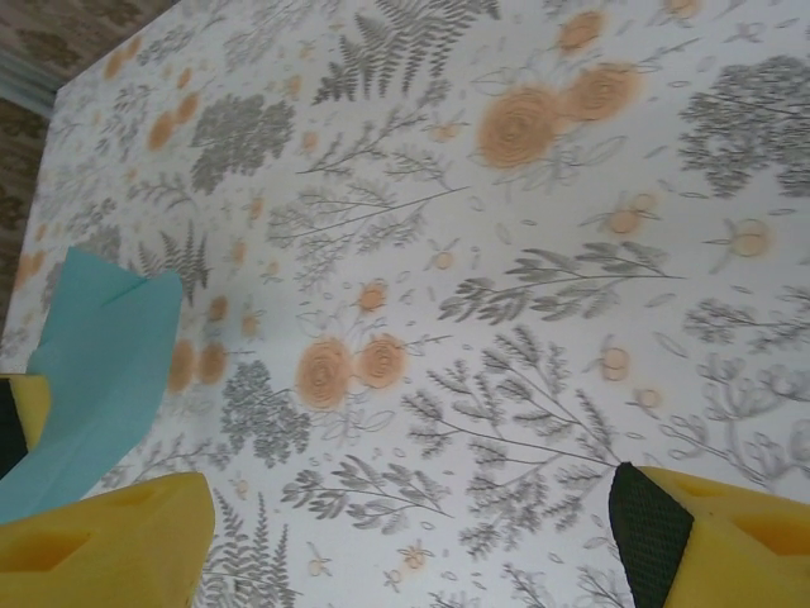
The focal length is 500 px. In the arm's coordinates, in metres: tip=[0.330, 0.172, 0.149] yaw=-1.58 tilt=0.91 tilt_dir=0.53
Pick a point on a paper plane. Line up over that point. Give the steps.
Paper plane: pixel (101, 367)
Going straight down, the gripper lands at: (595, 471)
Offset right in the picture ≈ -0.220 m
Offset up in the picture ≈ 0.054 m
Picture right, in the arm's axes = (cos(yaw), sin(yaw)) = (cos(-1.58), sin(-1.58)) = (-0.009, -1.000)
Picture up, in the arm's axes = (-sin(yaw), cos(yaw)) = (1.000, -0.009)
Move = offset right × picture right + offset up × picture up = -0.220 × (-0.009, -1.000) + 0.054 × (1.000, -0.009) = (0.056, 0.220) m
Goal = tip + move = (0.330, 0.172) + (0.056, 0.220) = (0.386, 0.392) m
Length of the move = √(0.056² + 0.220²) = 0.227 m
Lined up to begin with (within 0.02 m)? 0.227 ≥ 0.02, so no
